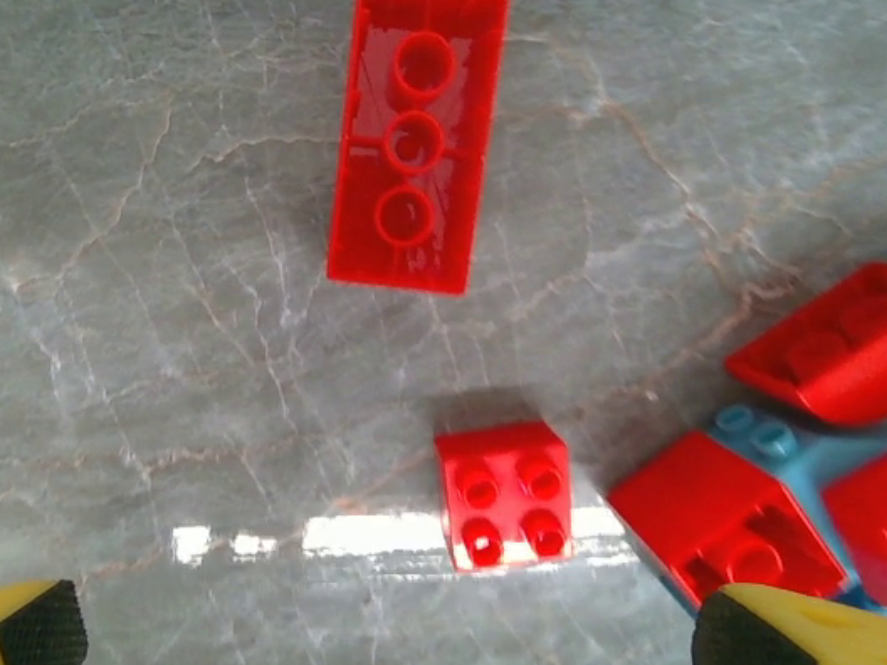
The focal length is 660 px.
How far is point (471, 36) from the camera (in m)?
0.146
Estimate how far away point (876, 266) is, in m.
0.172
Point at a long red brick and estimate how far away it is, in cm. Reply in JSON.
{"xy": [415, 126], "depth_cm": 14.4}
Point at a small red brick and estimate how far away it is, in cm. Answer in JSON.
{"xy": [504, 494], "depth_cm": 16.6}
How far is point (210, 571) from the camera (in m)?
0.187
